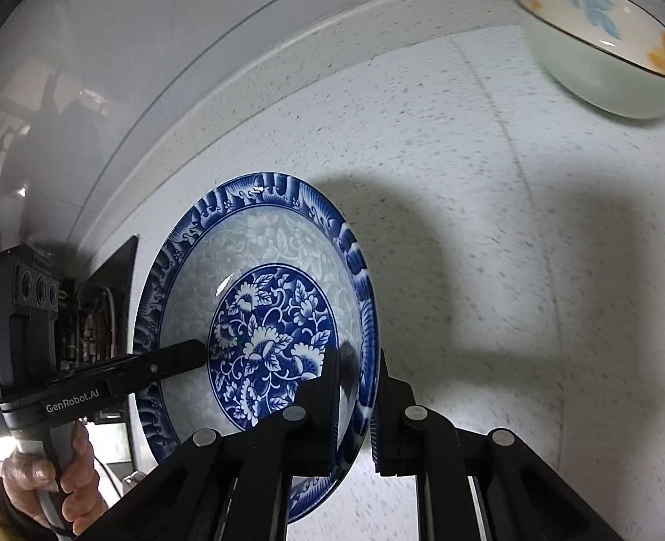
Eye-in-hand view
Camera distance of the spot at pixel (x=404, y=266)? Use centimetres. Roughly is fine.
13 cm
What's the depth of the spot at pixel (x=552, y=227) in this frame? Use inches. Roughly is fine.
4 in
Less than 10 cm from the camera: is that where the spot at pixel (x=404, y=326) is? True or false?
false
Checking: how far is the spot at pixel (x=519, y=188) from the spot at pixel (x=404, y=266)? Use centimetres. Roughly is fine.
7 cm
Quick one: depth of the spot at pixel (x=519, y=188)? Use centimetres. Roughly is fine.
11 cm
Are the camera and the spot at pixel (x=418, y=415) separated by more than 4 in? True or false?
false
